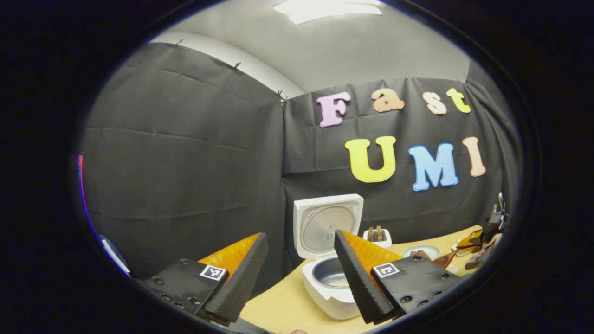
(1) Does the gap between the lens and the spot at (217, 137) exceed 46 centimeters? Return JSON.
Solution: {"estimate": true}
